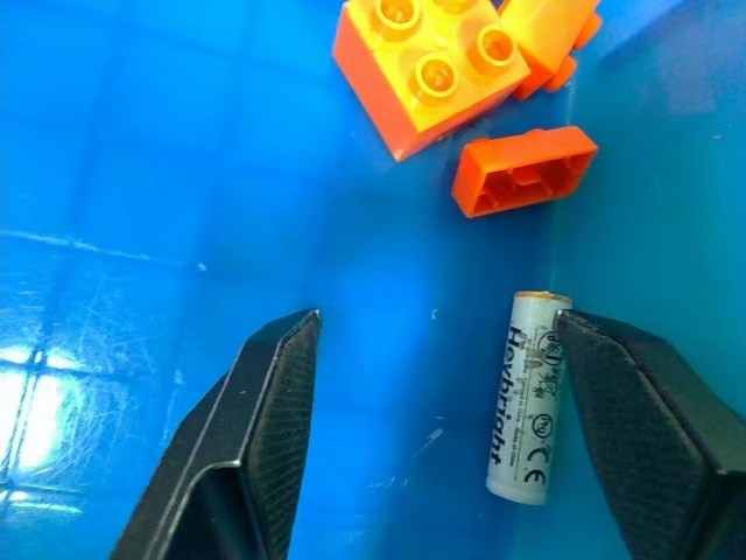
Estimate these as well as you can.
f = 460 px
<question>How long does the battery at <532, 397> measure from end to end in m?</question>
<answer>approx. 0.052 meters</answer>
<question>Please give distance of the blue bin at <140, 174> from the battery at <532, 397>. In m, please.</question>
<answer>approx. 0.112 meters</answer>
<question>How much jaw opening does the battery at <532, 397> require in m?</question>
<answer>approx. 0.014 meters</answer>
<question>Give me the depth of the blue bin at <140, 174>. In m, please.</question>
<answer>approx. 0.114 meters</answer>
